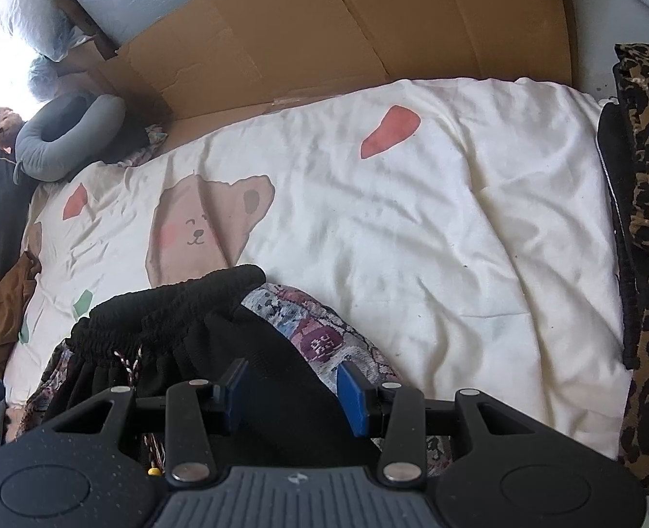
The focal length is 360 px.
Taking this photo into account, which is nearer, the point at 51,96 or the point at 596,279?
the point at 596,279

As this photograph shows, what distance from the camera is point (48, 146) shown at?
53.0 cm

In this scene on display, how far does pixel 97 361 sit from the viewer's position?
29.4cm

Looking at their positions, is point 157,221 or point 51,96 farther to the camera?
point 51,96

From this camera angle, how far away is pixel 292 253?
0.300 meters

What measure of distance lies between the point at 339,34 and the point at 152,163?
1.197 ft

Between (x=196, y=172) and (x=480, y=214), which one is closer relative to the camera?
(x=480, y=214)

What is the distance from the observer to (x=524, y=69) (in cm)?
28.3

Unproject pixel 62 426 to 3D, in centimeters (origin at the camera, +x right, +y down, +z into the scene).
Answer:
(-5.6, 3.4, 5.6)

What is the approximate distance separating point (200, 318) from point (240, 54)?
0.402m

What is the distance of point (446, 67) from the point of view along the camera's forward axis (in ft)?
1.091

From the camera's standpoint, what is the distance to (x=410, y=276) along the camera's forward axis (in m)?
0.240

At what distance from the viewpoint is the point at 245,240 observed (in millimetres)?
336

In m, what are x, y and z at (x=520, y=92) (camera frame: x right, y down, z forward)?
(0.178, -0.155, 0.263)

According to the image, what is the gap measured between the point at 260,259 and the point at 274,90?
314mm

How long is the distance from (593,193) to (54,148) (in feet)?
2.641

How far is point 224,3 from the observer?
0.374 metres

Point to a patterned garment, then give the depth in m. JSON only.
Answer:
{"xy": [328, 337], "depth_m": 0.200}
